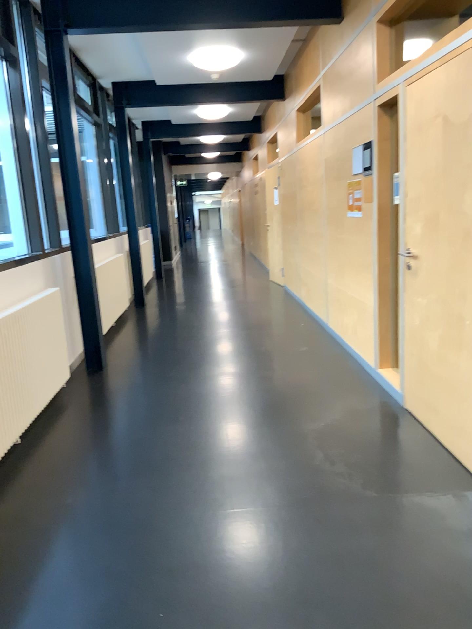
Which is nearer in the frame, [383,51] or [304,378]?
[383,51]

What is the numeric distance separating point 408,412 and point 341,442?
0.61 metres

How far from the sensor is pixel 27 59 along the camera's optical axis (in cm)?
401

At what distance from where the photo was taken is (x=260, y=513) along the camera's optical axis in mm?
2385

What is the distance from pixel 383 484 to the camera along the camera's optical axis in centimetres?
257

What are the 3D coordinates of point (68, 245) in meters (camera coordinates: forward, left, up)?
(4.62, 1.47, 0.55)

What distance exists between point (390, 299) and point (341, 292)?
2.53ft

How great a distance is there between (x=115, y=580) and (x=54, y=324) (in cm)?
238

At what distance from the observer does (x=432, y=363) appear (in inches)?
117

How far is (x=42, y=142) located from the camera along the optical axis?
4.28 metres

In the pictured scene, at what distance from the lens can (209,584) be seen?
76.9 inches

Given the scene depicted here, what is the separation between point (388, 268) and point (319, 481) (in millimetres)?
1783

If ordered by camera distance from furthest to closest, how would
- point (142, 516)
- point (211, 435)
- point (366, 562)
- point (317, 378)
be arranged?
point (317, 378), point (211, 435), point (142, 516), point (366, 562)

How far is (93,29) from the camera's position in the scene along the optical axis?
4184 millimetres

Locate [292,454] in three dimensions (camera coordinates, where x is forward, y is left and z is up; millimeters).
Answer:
(2926, -323, -824)

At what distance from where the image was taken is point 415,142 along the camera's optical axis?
9.48ft

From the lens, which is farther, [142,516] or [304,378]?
[304,378]

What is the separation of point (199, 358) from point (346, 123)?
7.82ft

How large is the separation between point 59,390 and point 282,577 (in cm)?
272

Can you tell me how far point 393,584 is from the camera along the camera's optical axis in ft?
6.21

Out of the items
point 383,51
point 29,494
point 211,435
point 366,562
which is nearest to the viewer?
point 366,562

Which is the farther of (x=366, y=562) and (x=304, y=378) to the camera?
(x=304, y=378)

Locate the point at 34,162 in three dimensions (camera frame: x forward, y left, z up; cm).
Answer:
(424, 163, 118)
